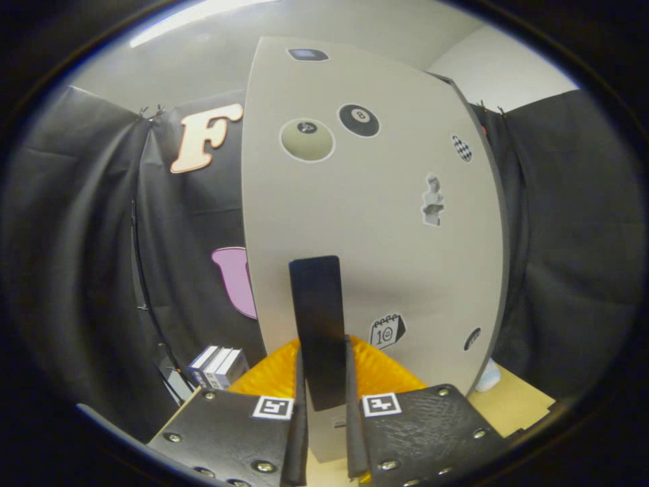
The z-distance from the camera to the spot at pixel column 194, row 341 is 66.7 centimetres.
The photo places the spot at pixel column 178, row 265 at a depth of 66.4 centimetres.
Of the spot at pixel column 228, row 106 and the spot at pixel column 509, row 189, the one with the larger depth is the spot at pixel column 509, row 189.
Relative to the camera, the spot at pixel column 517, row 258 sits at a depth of 79.8 centimetres.
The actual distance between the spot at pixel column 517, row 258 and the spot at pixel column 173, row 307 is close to 155.5 centimetres.
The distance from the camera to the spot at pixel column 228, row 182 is 67.3 centimetres.
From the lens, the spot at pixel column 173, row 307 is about 65.5 centimetres away.
